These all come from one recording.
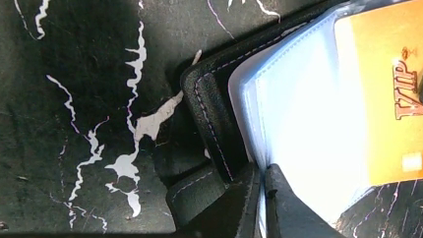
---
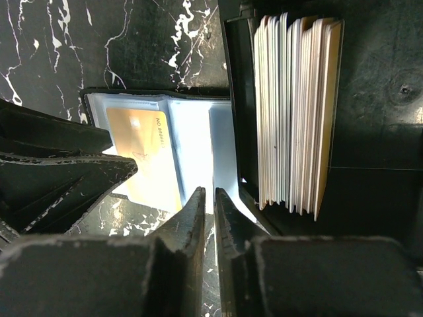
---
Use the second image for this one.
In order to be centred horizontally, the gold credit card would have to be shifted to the right.
